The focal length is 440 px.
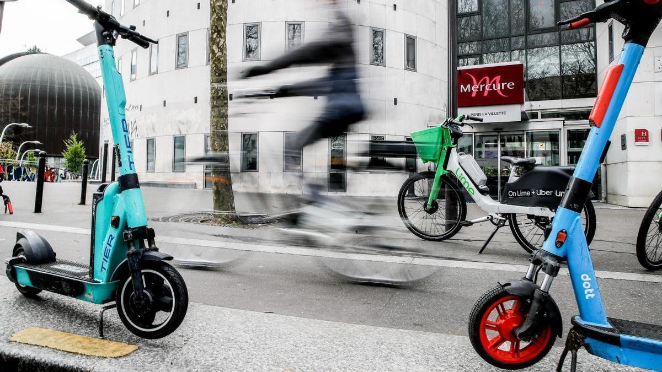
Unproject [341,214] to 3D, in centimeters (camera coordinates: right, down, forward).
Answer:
(8, 20, 318)

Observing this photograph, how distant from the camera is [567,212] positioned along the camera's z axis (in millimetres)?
1824

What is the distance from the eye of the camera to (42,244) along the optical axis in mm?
2861

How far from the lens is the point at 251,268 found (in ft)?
14.3

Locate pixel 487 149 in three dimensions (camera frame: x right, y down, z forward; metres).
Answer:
(5.18, -1.22, 14.55)

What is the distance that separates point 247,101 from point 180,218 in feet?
4.44

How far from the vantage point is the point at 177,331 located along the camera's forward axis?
2.43m

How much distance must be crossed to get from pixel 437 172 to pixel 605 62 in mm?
6415

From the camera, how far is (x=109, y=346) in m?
2.16

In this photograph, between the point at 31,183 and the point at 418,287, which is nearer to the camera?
the point at 418,287

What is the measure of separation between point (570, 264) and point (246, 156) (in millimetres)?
2128

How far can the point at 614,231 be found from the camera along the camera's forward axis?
7.08m

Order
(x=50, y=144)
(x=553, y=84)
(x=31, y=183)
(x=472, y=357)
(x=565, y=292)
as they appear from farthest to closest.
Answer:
(x=50, y=144) → (x=31, y=183) → (x=553, y=84) → (x=565, y=292) → (x=472, y=357)

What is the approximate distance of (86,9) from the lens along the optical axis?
239 centimetres

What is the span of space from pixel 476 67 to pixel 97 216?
45.6 feet

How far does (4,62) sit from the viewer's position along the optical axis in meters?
73.3

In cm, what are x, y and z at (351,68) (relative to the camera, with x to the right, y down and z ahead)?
(13, -75, 279)

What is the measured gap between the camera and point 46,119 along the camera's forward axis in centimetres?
7006

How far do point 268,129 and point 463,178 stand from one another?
9.79 ft

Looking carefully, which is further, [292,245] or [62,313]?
[292,245]

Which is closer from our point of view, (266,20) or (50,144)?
(266,20)

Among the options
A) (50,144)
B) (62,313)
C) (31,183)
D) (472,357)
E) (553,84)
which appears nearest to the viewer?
(472,357)

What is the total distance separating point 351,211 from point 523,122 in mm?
12632
